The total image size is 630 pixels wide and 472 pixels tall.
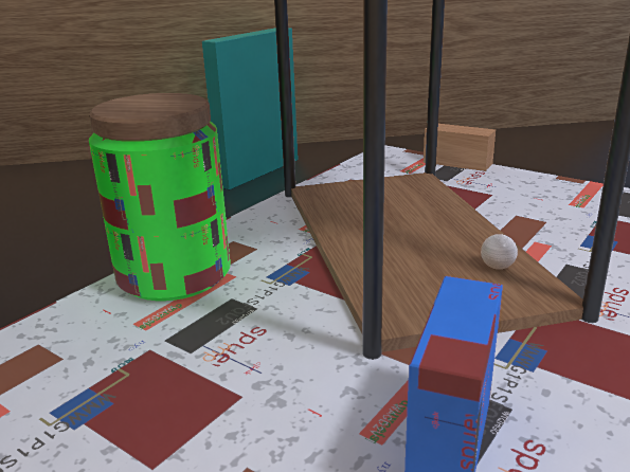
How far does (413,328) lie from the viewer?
1.307 ft

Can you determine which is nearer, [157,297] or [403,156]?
[157,297]

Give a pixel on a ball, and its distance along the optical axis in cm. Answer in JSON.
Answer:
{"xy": [499, 251], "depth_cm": 45.1}

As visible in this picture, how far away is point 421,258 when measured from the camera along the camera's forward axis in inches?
19.12

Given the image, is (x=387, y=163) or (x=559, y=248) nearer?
(x=559, y=248)

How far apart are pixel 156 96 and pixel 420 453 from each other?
1.042 feet

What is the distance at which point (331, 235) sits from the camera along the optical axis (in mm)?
530

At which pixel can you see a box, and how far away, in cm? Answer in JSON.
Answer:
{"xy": [451, 383], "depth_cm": 25.7}

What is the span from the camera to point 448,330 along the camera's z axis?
28.3 centimetres

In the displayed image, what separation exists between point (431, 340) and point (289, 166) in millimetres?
375

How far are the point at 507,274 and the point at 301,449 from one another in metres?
0.221

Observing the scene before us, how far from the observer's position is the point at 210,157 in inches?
17.07

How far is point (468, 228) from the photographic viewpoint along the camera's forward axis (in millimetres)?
535

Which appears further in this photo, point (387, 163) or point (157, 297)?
point (387, 163)

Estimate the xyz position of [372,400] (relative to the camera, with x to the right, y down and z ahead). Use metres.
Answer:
(0.033, 0.094, 0.351)

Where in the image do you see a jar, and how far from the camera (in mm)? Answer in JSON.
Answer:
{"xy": [161, 194], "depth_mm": 417}

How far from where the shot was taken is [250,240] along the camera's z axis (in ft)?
1.796

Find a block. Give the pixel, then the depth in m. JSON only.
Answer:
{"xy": [464, 147], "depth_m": 0.693}

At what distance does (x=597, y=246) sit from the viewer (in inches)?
15.43

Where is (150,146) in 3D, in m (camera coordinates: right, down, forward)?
(-0.108, -0.059, 0.404)

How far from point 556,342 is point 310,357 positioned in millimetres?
159
